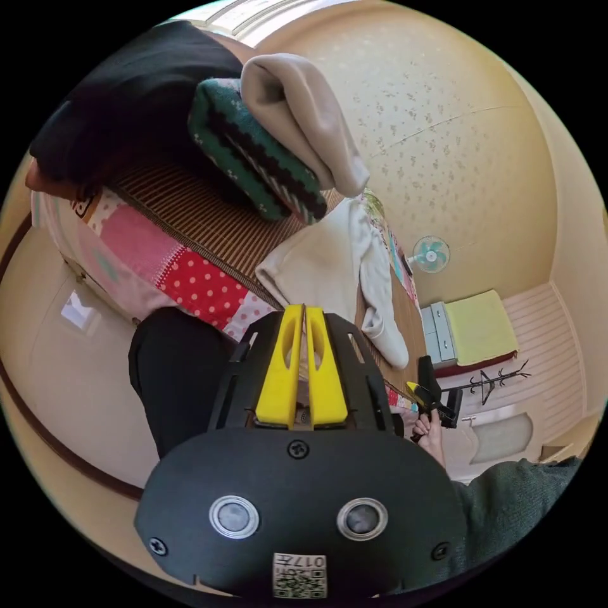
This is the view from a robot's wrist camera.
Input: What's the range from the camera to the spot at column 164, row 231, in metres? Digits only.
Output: 0.193
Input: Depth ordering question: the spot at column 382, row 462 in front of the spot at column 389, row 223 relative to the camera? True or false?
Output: true
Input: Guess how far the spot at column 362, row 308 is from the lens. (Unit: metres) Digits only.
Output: 0.567
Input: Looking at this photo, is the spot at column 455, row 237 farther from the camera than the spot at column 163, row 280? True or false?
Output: true
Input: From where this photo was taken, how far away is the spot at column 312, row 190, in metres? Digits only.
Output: 0.242
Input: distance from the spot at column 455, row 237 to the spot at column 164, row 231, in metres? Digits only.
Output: 2.364
